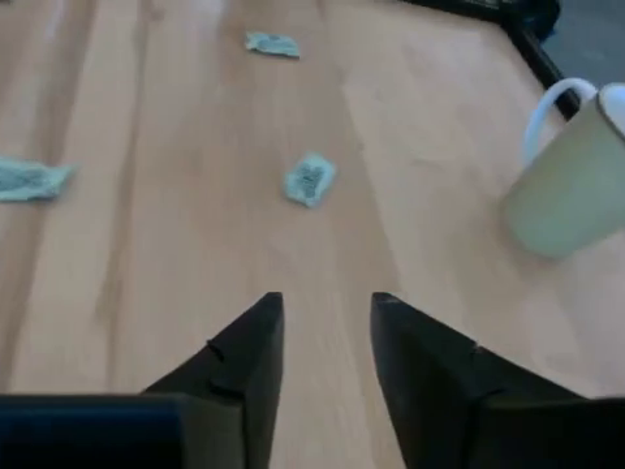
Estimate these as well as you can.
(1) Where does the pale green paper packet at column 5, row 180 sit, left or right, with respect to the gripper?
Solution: Left.
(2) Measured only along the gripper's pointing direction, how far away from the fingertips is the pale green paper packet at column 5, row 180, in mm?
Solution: 159 mm.
